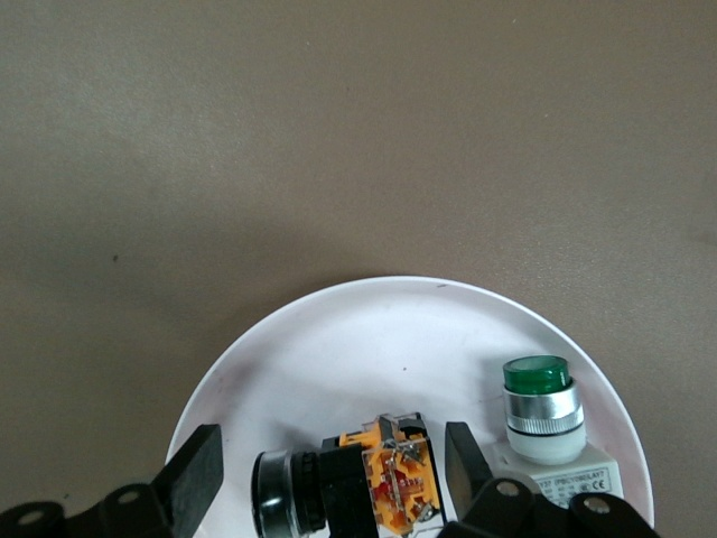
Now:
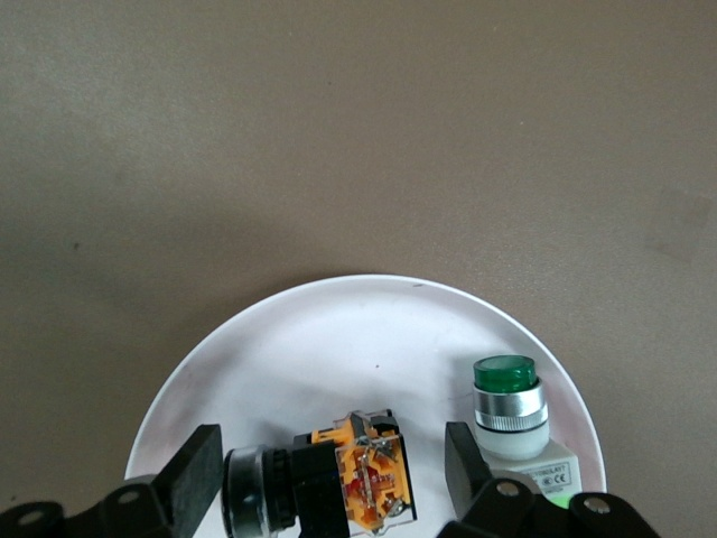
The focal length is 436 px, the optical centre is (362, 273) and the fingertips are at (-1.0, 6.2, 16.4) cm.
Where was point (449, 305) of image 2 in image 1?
[476, 305]
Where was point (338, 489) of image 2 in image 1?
[365, 492]
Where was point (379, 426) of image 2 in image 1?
[406, 429]
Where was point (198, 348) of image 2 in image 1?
[227, 353]
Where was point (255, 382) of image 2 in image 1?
[284, 386]
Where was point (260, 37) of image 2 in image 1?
[279, 49]
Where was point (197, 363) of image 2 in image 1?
[227, 368]
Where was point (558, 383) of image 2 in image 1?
[595, 385]
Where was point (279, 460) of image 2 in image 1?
[308, 462]
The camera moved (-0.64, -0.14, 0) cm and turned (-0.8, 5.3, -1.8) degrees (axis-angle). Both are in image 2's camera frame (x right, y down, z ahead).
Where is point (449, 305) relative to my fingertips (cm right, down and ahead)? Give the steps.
Same point in image 1: (476, 305)
Lens distortion: small
Without the rotation = (476, 305) rotated by (0.8, -5.3, 1.8) degrees = (433, 301)
Shift in x = 433 - 449 = -16 px
Pixels from centre = 433 - 362 = 71 px
Depth = (focal length * move right - pixels from centre * move ahead) / shift = (436 * (-0.64) - 71 * 0) / (-16) = (-279.04 - 0) / (-16) = -279.04 / (-16) = 17.4 cm
Right of the camera = (x - centre x) * depth / focal length = (449 - 362) * 17.4 / 436 = 3.5 cm
Down from the camera = (y - centre y) * depth / focal length = (305 - 273) * 17.4 / 436 = 1.3 cm
Offset = (right, down, depth) - fingertips = (3.5, 1.3, 17.4) - (-1.0, 6.2, 16.4) = (4.5, -4.9, 1.0) cm
Between the fingers? no
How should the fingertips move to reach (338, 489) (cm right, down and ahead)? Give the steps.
Same point in image 1: (365, 492)
Lens distortion: small
Without the rotation = (365, 492) rotated by (0.8, -5.3, 1.8) degrees = (318, 485)
Shift in x = 318 - 338 = -20 px
Pixels from centre = 318 - 362 = -44 px
Depth = (focal length * move right - pixels from centre * move ahead) / shift = (436 * (-0.64) - (-44) * 0) / (-20) = (-279.04 - 0) / (-20) = -279.04 / (-20) = 14.0 cm
Right of the camera = (x - centre x) * depth / focal length = (338 - 362) * 14.0 / 436 = -0.8 cm
Down from the camera = (y - centre y) * depth / focal length = (489 - 273) * 14.0 / 436 = 6.9 cm
Offset = (right, down, depth) - fingertips = (-0.8, 6.9, 14.0) - (-1.0, 6.2, 16.4) = (0.2, 0.7, -2.4) cm
Between the fingers? maybe
